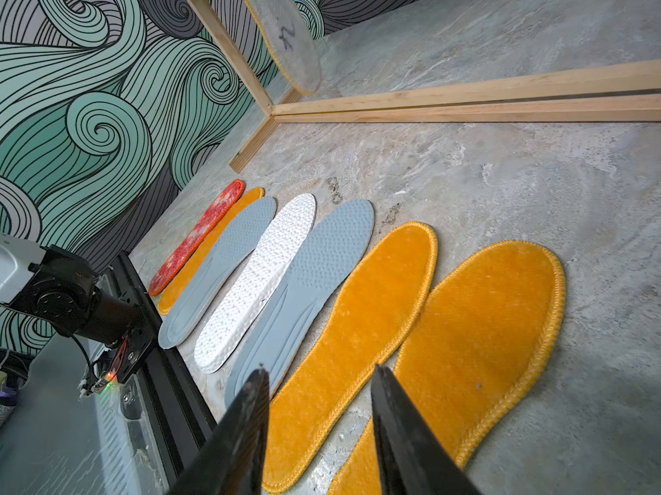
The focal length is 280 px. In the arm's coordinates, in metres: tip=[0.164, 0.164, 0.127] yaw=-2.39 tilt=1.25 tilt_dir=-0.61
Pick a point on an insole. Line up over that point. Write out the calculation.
Insole: pixel (240, 306)
Where the gripper would land: (419, 453)
Error right in the image ≈ -0.177 m
Error up in the image ≈ 0.143 m
Image right, in the arm's axes = (cos(yaw), sin(yaw)) = (cos(-2.39), sin(-2.39)) = (-0.731, -0.683)
Image up, in the arm's axes = (-sin(yaw), cos(yaw)) = (0.683, -0.731)
Move = error right × image right + error up × image up = -0.177 × (-0.731, -0.683) + 0.143 × (0.683, -0.731) = (0.227, 0.016) m
Target = tip + move = (0.164, 0.164) + (0.227, 0.016) = (0.391, 0.180) m
Distance to move = √(0.227² + 0.016²) = 0.228 m
Lined up to begin with (within 0.02 m)? 0.228 ≥ 0.02, so no
